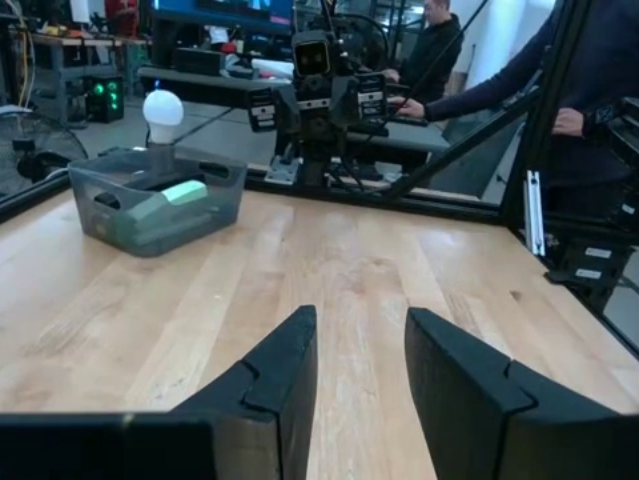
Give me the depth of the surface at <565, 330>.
47.2cm
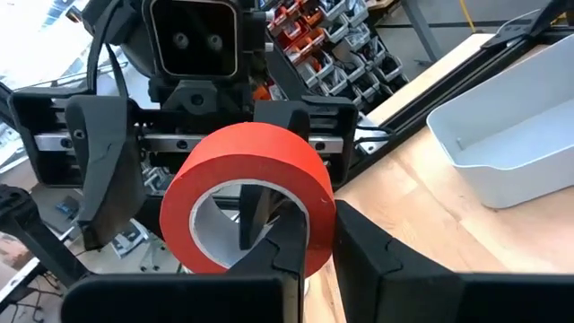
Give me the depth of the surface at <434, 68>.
63.4cm
